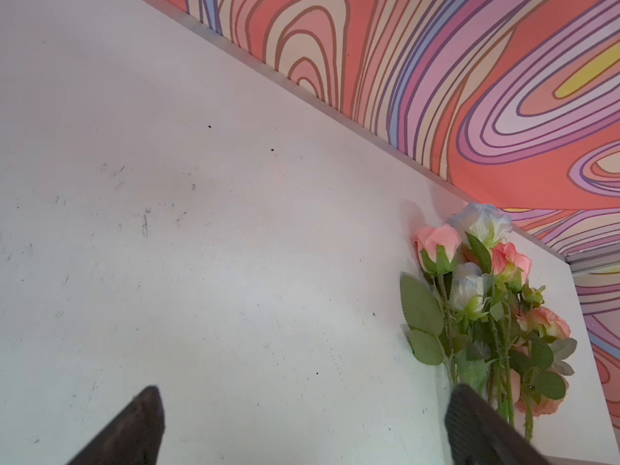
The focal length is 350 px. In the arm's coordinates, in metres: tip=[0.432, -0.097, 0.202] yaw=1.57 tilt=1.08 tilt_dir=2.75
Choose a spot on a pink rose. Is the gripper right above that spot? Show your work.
Pink rose: at (431, 236)
Where the gripper would land: (142, 405)
Error right in the image: about 0.291 m
Error up in the image: about 0.171 m
Image right, in the arm's axes = (cos(yaw), sin(yaw)) = (cos(1.57), sin(1.57)) = (0.001, 1.000)
Image up, in the arm's axes = (-sin(yaw), cos(yaw)) = (-1.000, 0.001)
Move = error right * image right + error up * image up = 0.291 * (0.001, 1.000) + 0.171 * (-1.000, 0.001) = (-0.171, 0.291) m
Target = tip + move = (0.432, -0.097) + (-0.171, 0.291) = (0.261, 0.194) m
Length of the move = sqrt((-0.171)^2 + 0.291^2) = 0.338 m
Lined up (within 0.02 m)? 0.338 >= 0.02, so no
